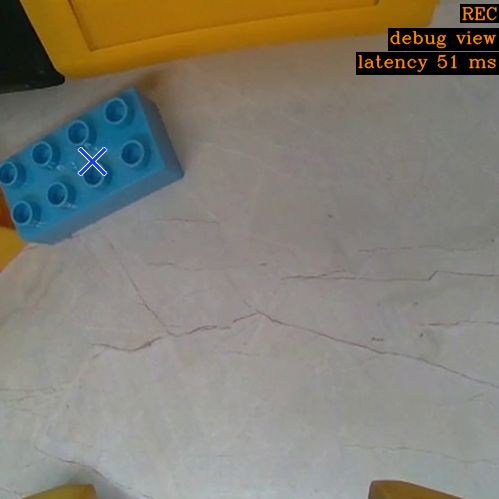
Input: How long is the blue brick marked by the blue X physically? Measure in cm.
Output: 6
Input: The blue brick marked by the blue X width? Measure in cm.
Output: 3
